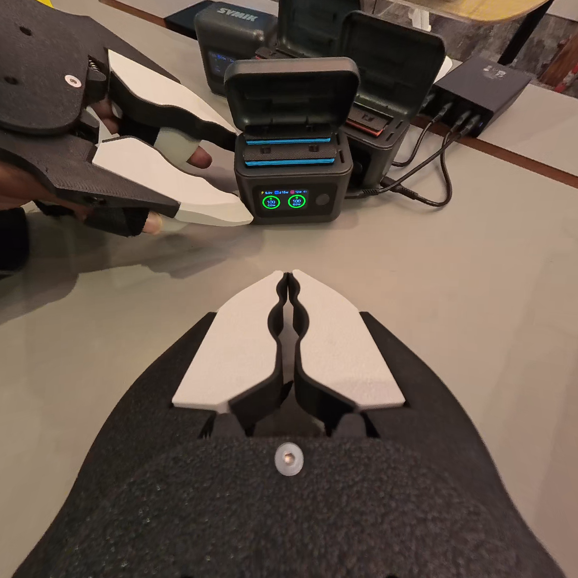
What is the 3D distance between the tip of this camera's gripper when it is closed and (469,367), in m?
0.13

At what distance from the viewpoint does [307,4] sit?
7.89 inches

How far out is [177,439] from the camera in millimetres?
56

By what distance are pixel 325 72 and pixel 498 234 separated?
0.603 ft

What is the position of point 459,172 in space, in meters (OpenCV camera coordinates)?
(0.163, -0.111, 0.231)

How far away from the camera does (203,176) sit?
8.50 inches

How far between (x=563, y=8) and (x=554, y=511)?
4.07m

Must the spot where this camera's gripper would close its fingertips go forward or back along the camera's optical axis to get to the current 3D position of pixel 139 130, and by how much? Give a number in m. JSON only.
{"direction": "forward", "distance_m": 0.019}

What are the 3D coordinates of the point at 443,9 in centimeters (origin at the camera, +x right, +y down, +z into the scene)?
(11.4, -20.5, 17.8)

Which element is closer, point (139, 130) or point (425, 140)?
point (139, 130)

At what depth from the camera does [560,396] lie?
0.482 ft

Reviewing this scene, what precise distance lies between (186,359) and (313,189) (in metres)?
0.13

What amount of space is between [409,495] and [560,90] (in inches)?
105.32

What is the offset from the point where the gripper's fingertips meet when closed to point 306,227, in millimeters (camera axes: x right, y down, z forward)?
(14, -41, 52)

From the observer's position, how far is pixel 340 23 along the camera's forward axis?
19.7cm

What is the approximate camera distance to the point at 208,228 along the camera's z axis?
0.19 m

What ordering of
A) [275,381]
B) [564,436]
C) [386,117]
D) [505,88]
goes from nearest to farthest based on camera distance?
1. [275,381]
2. [564,436]
3. [386,117]
4. [505,88]

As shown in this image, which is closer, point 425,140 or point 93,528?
point 93,528

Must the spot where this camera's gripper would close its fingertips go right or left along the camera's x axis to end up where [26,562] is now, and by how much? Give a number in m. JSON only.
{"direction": "left", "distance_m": 0.044}

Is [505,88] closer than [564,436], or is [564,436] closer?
[564,436]

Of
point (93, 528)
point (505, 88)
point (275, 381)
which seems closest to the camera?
point (93, 528)

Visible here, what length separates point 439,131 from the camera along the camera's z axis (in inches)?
10.16

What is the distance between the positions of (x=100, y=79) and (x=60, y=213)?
11.8 centimetres

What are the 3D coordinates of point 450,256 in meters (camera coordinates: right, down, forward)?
(0.126, -0.025, 0.189)

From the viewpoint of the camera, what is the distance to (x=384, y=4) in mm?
2075

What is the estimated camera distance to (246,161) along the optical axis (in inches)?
5.82
